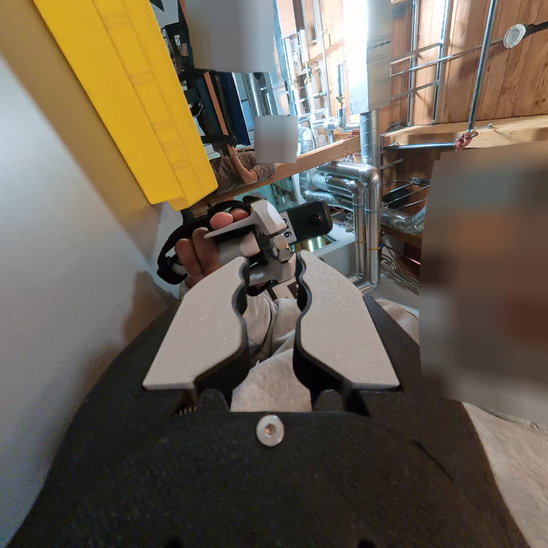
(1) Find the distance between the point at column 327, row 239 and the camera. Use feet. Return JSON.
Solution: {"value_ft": 13.3}
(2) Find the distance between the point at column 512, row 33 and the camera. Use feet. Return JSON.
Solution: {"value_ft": 5.4}
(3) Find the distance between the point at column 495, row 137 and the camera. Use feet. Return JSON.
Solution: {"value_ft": 5.9}
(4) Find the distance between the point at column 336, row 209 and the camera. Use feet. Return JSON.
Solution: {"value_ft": 13.9}
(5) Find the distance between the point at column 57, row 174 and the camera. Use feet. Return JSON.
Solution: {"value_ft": 0.5}
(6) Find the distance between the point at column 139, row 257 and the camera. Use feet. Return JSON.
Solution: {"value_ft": 0.7}
